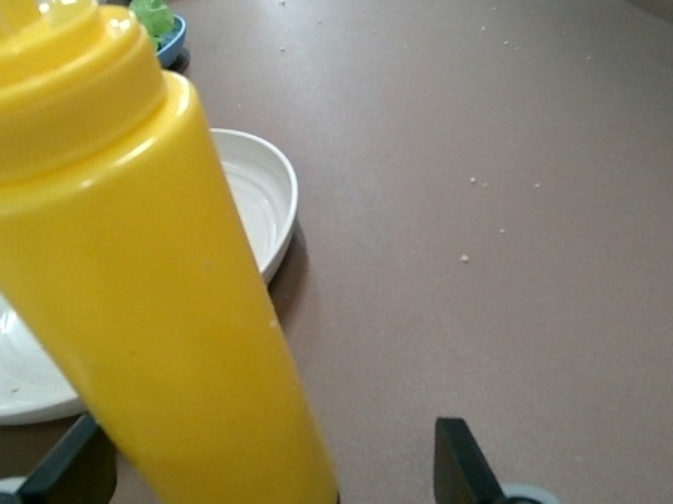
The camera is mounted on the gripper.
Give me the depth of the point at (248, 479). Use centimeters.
13.5 centimeters
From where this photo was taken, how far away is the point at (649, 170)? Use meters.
0.269 meters
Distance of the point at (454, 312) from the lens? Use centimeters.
22.8 centimeters
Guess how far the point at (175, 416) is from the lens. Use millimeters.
114 millimeters
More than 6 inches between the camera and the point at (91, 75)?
no
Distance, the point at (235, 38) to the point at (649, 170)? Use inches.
15.9 inches
